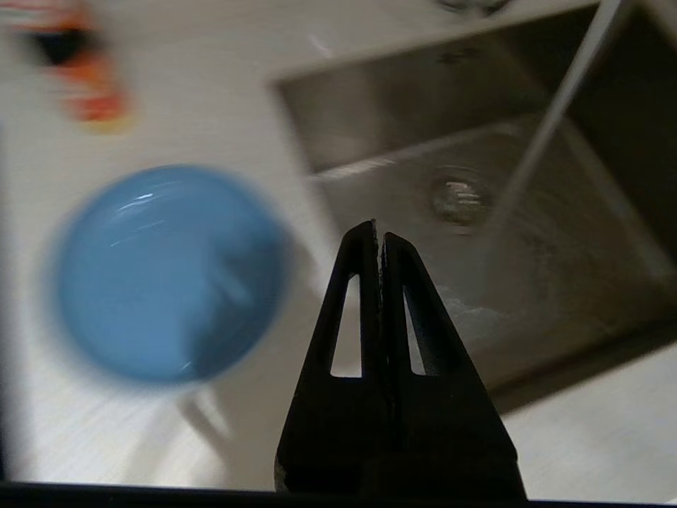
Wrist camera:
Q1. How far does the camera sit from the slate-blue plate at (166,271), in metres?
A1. 0.407 metres

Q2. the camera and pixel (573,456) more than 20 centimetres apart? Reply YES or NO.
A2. YES

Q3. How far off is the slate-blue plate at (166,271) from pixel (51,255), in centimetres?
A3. 11.0 centimetres

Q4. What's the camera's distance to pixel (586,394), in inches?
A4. 15.1 inches

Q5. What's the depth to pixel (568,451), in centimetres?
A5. 36.3 centimetres

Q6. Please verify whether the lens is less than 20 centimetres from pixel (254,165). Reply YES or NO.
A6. NO

